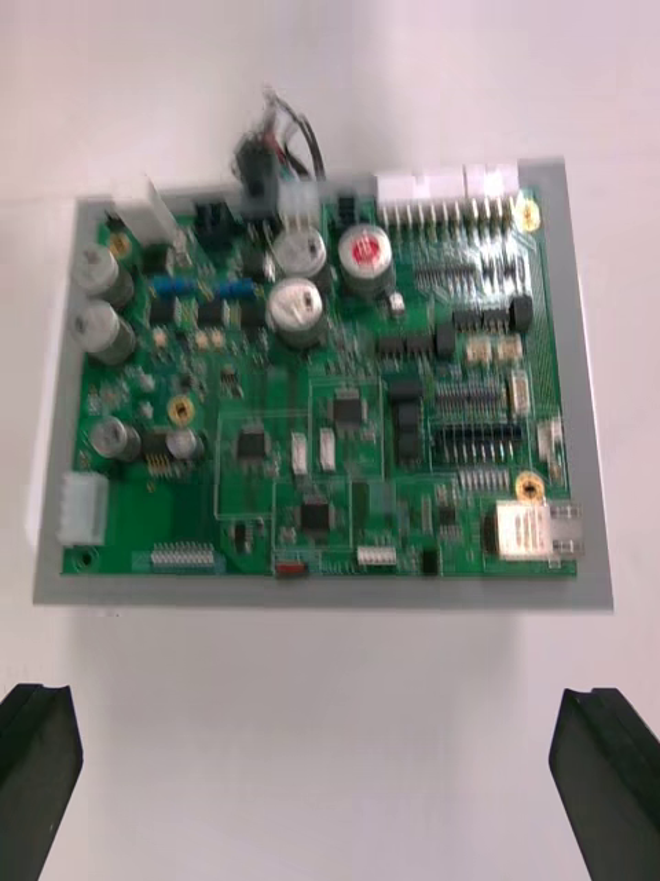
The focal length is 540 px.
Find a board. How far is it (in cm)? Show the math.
Location: (481, 432)
Edge pixels: (81, 384), (558, 384)
Size in the image = 558 - 81 = 477 px
Real size ≈ 17.3 cm
Depth = focal length × real size / size in the image = 540 × 17.3 / 477 = 19.6 cm
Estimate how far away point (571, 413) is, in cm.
18.0
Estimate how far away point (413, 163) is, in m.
0.371
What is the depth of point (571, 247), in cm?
19.3
